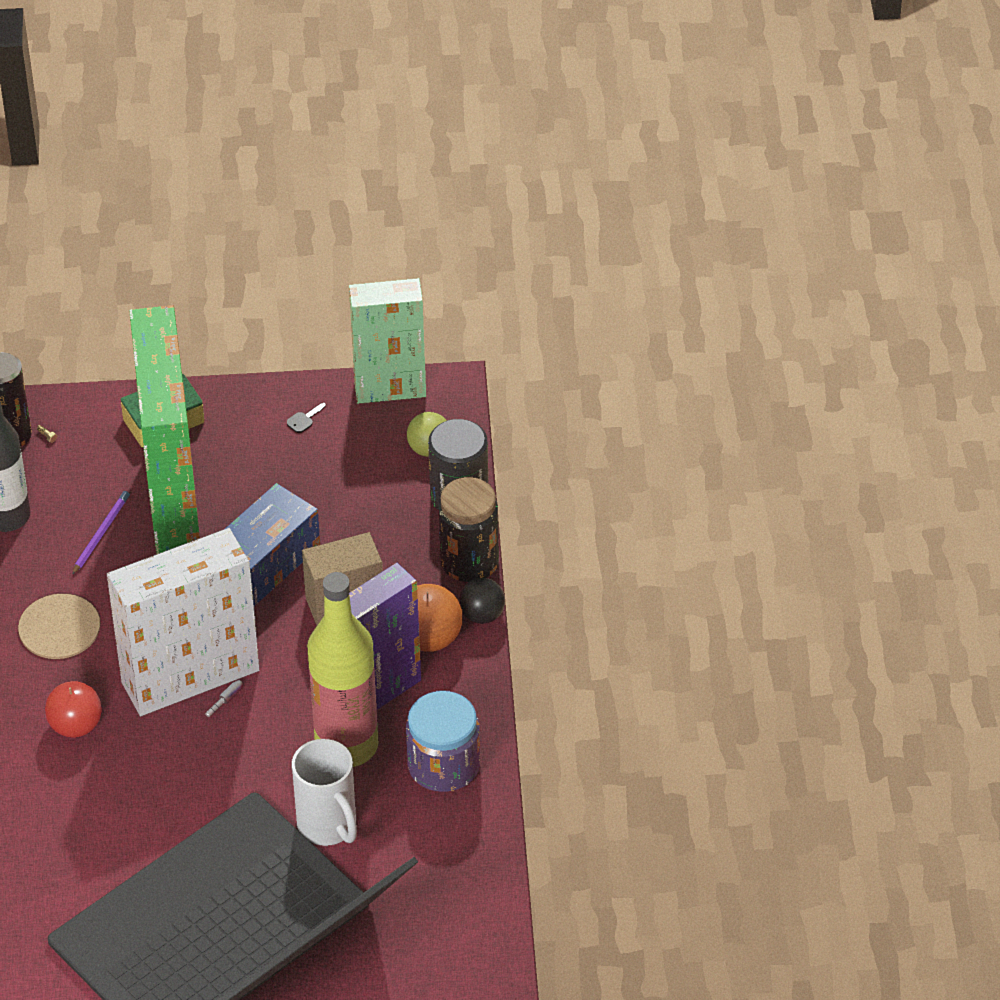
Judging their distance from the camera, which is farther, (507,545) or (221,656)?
(507,545)

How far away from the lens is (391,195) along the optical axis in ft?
21.144

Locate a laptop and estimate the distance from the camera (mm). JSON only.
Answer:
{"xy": [214, 912], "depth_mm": 4408}

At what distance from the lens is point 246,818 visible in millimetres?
4497

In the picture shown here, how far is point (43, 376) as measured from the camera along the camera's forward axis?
20.275 ft

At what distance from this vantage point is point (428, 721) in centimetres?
448.4

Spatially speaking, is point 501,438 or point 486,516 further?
point 501,438

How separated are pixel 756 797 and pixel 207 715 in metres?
1.257

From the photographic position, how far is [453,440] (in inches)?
187.14

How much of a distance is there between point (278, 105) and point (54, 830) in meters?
2.352

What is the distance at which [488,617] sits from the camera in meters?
4.671

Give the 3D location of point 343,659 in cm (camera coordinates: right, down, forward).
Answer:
(-18.1, 18.4, 441.3)

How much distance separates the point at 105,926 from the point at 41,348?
198.8 cm

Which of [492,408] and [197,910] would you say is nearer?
[197,910]

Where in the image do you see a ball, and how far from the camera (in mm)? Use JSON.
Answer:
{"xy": [482, 600], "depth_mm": 4661}

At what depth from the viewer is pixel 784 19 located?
6.724 m

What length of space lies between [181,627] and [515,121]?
222.1 centimetres

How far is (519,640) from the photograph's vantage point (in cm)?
581.1

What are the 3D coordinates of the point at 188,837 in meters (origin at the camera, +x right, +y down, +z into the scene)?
(-0.365, 0.396, 4.480)
